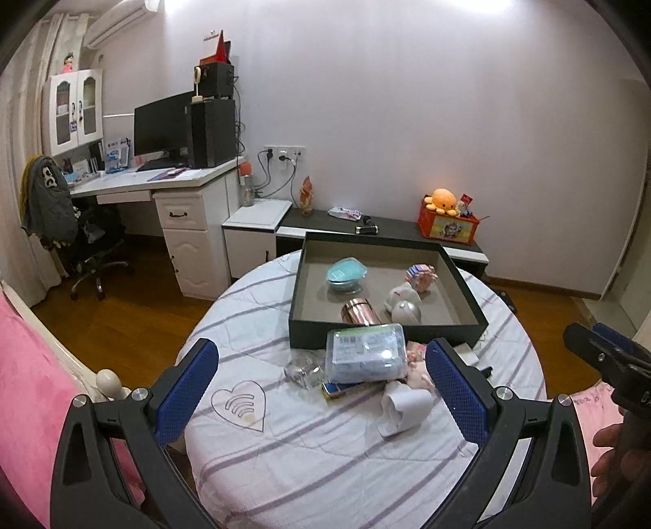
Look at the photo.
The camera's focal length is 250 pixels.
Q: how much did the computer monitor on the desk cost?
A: The photo can't tell us the monitor's price.
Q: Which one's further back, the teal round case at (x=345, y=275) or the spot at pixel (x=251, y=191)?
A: spot at pixel (x=251, y=191)
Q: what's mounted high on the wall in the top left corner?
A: It's a white air conditioner unit.
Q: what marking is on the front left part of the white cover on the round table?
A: a heart outline with wavy lines inside
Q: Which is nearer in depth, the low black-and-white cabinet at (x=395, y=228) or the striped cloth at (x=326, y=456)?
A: striped cloth
